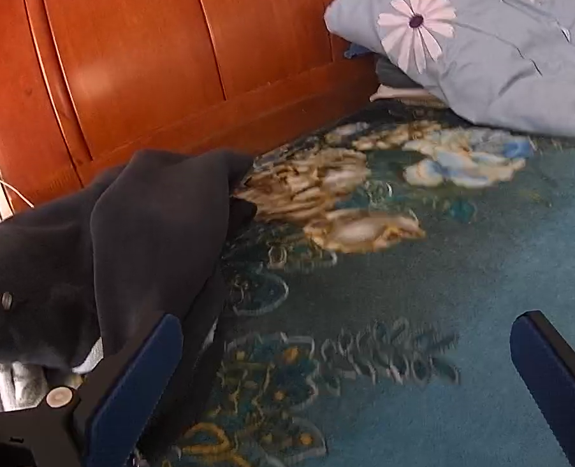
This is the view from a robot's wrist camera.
1. distance from camera to the orange wooden headboard @ (x=142, y=31)? [millimetres] Format: JSON
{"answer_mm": 535}
2. What's the distance from my viewpoint to the teal blanket @ (x=473, y=337)? [millimetres] Format: JSON
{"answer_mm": 228}
3. Which one's further back, pixel (x=93, y=16) or pixel (x=567, y=366)? Format: JSON
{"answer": "pixel (x=93, y=16)"}
